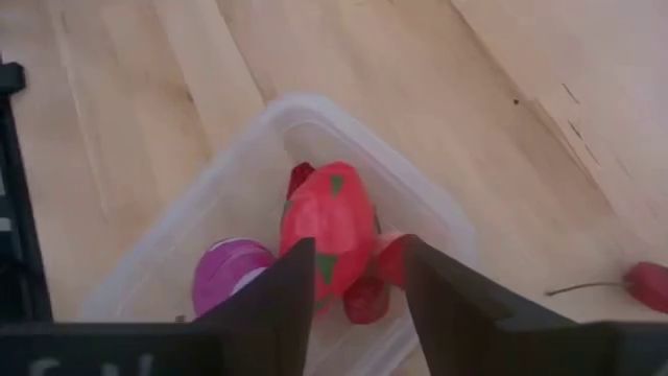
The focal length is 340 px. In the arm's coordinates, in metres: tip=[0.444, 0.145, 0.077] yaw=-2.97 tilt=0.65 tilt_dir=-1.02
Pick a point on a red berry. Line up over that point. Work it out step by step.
Red berry: at (367, 294)
Going straight down, the gripper lands at: (383, 255)
Offset right in the image ~ -0.010 m
Offset up in the image ~ -0.018 m
Image right, in the arm's axes = (cos(yaw), sin(yaw)) = (cos(-2.97), sin(-2.97)) = (-0.985, -0.171)
Image up, in the arm's axes = (-sin(yaw), cos(yaw)) = (0.171, -0.985)
Move = offset right * image right + offset up * image up = -0.010 * (-0.985, -0.171) + (-0.018) * (0.171, -0.985) = (0.007, 0.019) m
Goal = tip + move = (0.444, 0.145) + (0.007, 0.019) = (0.451, 0.164) m
Length of the move = sqrt(0.007**2 + 0.019**2) = 0.02025 m
Lined up to begin with (within 0.02 m)? 0.02025 >= 0.02, so no
